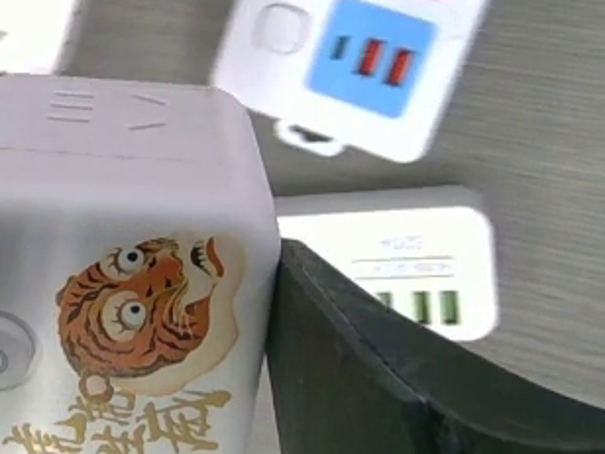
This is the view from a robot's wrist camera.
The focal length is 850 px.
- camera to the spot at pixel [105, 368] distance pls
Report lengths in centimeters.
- 13.3 cm.
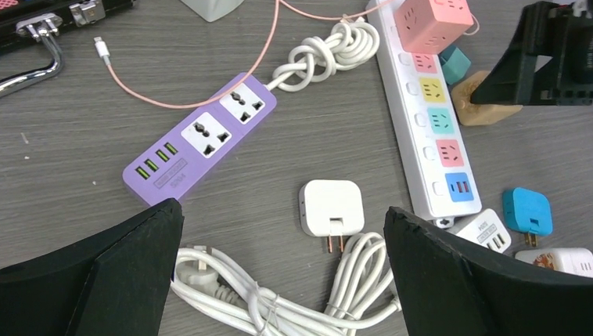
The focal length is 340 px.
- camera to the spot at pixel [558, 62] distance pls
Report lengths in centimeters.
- 33.9 cm.
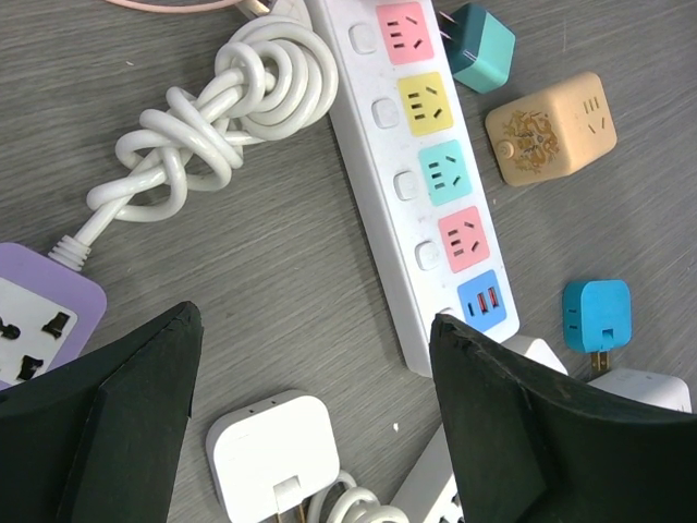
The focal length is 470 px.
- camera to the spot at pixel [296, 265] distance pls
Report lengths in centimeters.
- 26.6 cm.
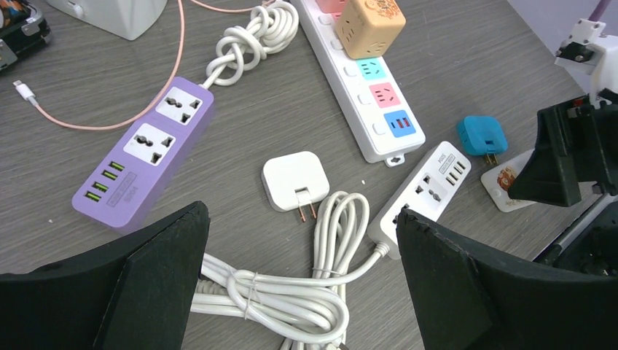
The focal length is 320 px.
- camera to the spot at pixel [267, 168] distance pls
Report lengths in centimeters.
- 32.7 cm.
